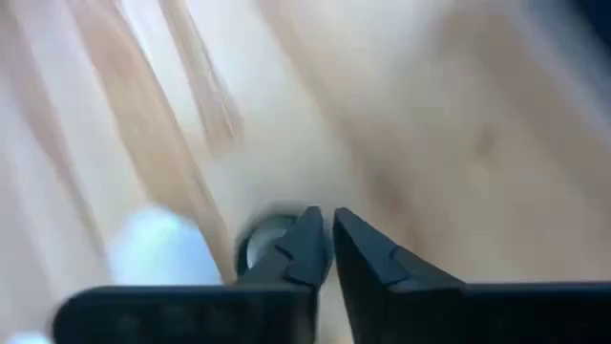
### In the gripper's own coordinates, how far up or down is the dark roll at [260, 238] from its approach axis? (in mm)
The gripper should go 57 mm down.

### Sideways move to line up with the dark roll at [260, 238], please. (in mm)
It comes to 40 mm left.

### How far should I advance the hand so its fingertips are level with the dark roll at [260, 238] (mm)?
Roughly 80 mm ahead of the tips.

